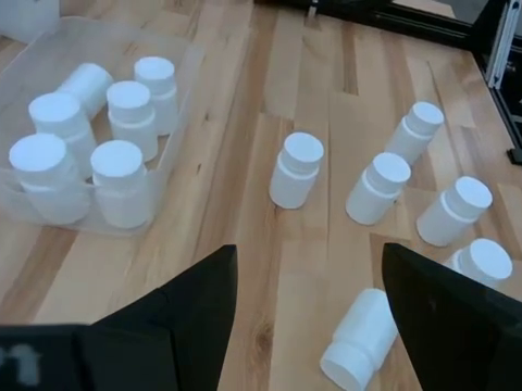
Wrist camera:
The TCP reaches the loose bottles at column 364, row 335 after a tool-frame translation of 4.9 centimeters to the right, 12.2 centimeters down and 10.7 centimeters forward.
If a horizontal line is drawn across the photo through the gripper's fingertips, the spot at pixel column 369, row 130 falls above it.
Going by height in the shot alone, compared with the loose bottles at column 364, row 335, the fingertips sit higher.
